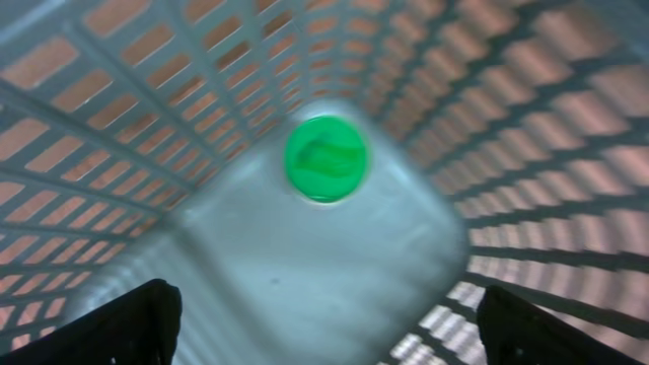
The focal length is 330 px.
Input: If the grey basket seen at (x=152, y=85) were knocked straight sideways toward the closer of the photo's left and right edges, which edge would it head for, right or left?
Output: left
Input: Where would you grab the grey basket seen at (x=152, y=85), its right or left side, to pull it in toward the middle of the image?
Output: right
